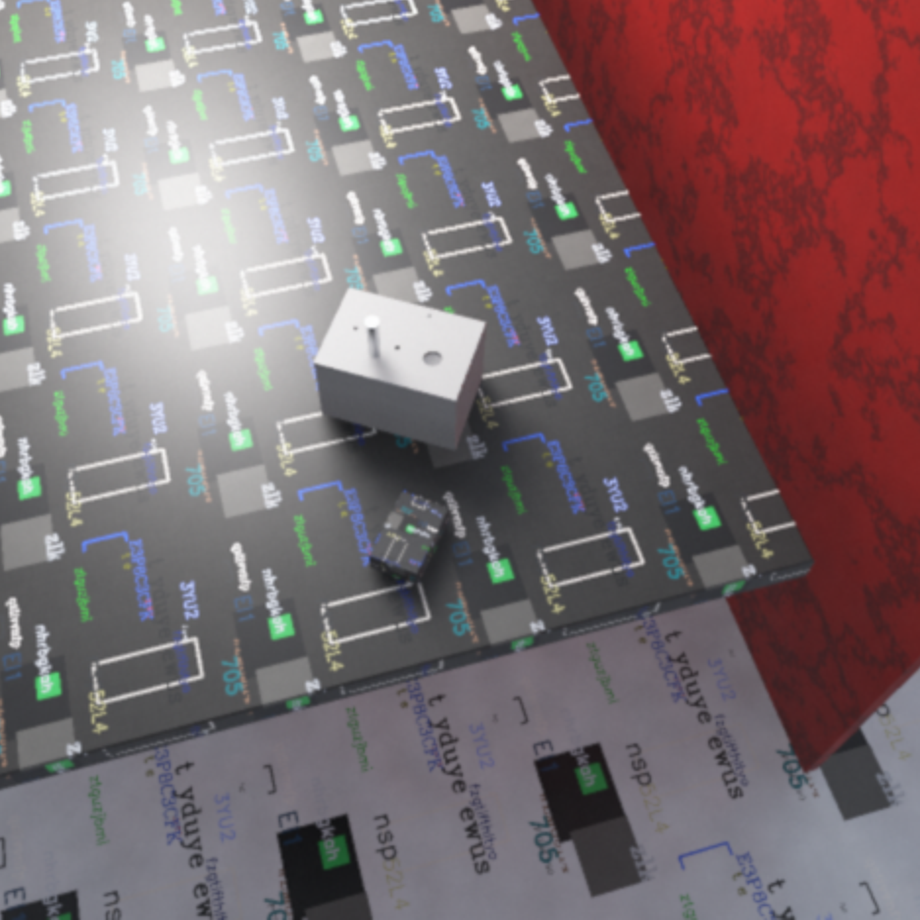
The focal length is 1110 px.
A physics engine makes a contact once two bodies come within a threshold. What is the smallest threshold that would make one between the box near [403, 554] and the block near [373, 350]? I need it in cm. 6 cm.
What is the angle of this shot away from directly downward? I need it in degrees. 31°.
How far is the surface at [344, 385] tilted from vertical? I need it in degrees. 0°.
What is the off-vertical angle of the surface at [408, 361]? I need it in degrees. 89°.
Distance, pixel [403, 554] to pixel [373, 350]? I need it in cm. 17 cm.
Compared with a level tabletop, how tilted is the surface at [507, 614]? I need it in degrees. 0°.
